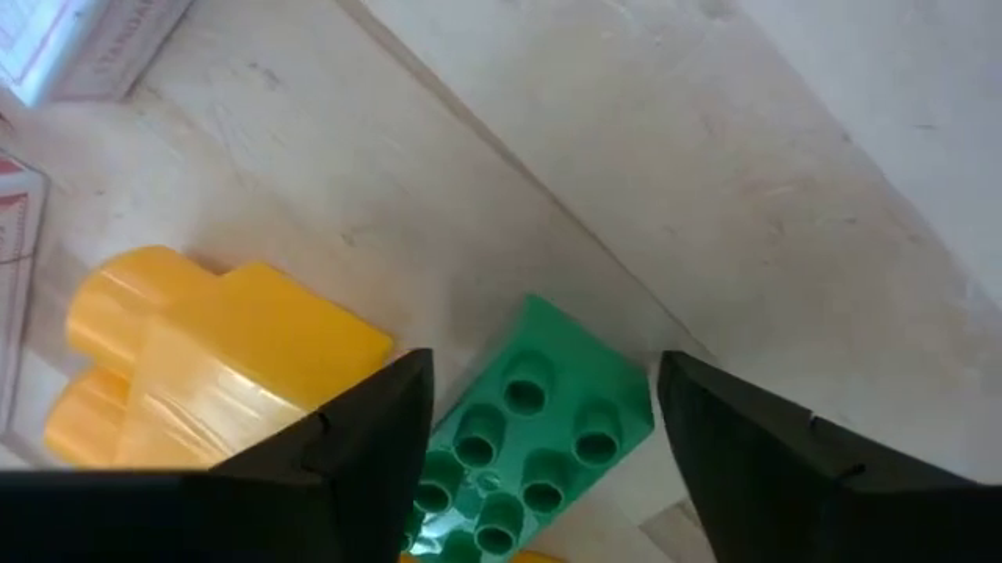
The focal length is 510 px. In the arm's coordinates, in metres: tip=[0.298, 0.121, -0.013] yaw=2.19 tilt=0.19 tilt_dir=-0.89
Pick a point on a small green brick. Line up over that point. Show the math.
Small green brick: pixel (533, 440)
Going straight down, the gripper lands at: (551, 369)
Offset right in the image ≈ -0.001 m
Offset up in the image ≈ -0.005 m
Image right, in the arm's axes = (cos(yaw), sin(yaw)) = (cos(2.19), sin(2.19)) = (-0.580, 0.814)
Image up, in the arm's axes = (-sin(yaw), cos(yaw)) = (-0.814, -0.580)
Move = offset right * image right + offset up * image up = -0.001 * (-0.580, 0.814) + (-0.005) * (-0.814, -0.580) = (0.005, 0.002) m
Goal = tip + move = (0.298, 0.121) + (0.005, 0.002) = (0.303, 0.123) m
Length of the move = sqrt(0.005^2 + 0.002^2) = 0.005 m
Lined up before the move (within 0.02 m)? 0.005 < 0.02, so yes
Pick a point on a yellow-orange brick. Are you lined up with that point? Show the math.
Yellow-orange brick: pixel (219, 360)
Going straight down, the gripper lands at: (551, 369)
Offset right in the image ≈ -0.053 m
Offset up in the image ≈ 0.014 m
Image right, in the arm's axes = (cos(yaw), sin(yaw)) = (cos(2.19), sin(2.19)) = (-0.580, 0.814)
Image up, in the arm's axes = (-sin(yaw), cos(yaw)) = (-0.814, -0.580)
Move = offset right * image right + offset up * image up = -0.053 * (-0.580, 0.814) + 0.014 * (-0.814, -0.580) = (0.019, -0.051) m
Goal = tip + move = (0.298, 0.121) + (0.019, -0.051) = (0.317, 0.070) m
Length of the move = sqrt(0.019^2 + (-0.051)^2) = 0.054 m
Lined up (within 0.02 m)? 0.054 >= 0.02, so no
